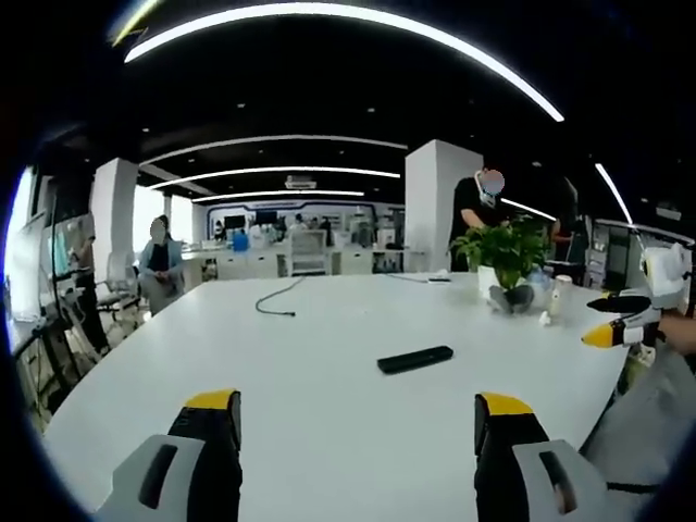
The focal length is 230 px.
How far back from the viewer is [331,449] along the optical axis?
0.202m

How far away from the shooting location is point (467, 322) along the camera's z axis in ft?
1.849

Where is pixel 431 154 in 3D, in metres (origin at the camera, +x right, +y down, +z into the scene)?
(1.060, -1.871, 2.923)

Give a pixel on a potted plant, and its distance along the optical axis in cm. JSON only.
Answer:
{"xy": [506, 261], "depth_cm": 65.2}

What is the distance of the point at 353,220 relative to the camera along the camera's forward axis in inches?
148.41

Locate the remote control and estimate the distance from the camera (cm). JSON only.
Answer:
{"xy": [414, 359], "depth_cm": 38.3}

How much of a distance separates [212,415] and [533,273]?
2.874 feet

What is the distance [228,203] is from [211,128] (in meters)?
2.598

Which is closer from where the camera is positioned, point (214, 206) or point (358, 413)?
point (358, 413)

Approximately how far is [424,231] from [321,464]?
132.09 inches

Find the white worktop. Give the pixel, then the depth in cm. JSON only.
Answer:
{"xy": [326, 424], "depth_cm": 24.1}

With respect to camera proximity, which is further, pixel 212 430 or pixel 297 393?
pixel 297 393

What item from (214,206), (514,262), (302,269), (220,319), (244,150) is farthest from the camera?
(214,206)

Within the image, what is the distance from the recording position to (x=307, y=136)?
288.8 centimetres

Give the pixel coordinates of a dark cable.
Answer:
(263, 311)

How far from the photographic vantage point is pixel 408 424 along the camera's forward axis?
241 millimetres

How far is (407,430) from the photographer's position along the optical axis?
0.232 meters

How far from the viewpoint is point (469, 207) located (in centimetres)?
140.6

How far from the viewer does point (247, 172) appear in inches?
162.11

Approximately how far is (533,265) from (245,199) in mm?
5349

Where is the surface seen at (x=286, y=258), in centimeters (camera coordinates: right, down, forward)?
(-85.8, -26.6, 258.8)
